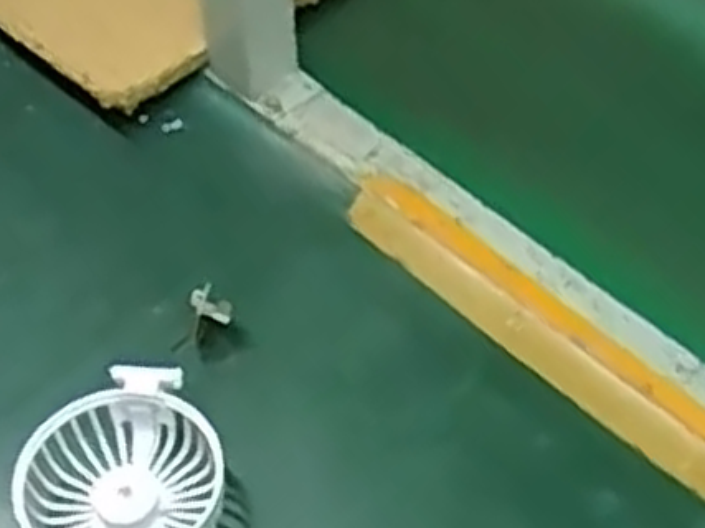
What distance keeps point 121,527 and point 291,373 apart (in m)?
0.12

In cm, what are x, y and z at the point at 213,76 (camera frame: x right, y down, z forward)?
(-8.0, -10.7, 69.5)

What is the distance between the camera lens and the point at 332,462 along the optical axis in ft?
1.81

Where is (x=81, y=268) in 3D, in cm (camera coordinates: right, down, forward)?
(-14.2, 0.3, 62.2)

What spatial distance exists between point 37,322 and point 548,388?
258mm

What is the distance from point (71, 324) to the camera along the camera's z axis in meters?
0.60

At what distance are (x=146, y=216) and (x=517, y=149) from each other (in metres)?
0.26

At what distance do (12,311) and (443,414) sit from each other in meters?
0.23

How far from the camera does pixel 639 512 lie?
521 millimetres

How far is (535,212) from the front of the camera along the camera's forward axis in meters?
0.78

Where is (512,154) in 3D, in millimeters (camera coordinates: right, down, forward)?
(102, -69, 768)

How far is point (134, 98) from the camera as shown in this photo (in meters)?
0.68

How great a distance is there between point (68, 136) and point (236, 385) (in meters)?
0.19

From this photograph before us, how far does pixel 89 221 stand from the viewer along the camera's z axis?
2.099ft

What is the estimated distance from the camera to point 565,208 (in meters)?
0.77

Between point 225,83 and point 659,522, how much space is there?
35.1 centimetres

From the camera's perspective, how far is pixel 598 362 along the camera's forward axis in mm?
563

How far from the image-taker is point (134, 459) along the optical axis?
53.6cm
